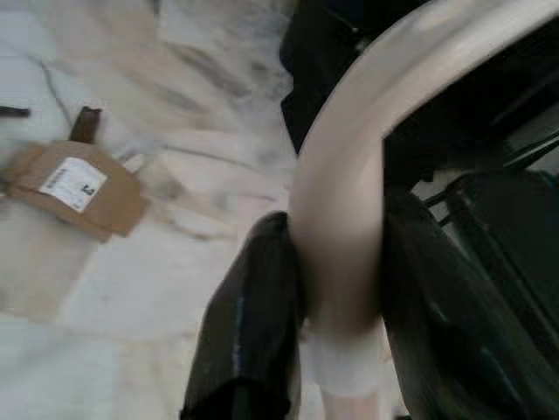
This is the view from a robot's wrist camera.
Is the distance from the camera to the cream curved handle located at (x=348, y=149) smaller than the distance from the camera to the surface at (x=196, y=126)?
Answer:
yes
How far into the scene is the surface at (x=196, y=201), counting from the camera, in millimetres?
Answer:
Approximately 847 mm.
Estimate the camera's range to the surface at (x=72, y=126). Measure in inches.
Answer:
Roughly 32.0 in.
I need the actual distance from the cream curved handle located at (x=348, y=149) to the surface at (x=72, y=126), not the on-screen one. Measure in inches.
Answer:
About 36.0 in, straight-line.
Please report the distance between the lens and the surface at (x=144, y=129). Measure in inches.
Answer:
Depth: 34.7 in.
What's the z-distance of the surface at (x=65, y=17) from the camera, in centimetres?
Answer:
I'd say 94.9 cm.
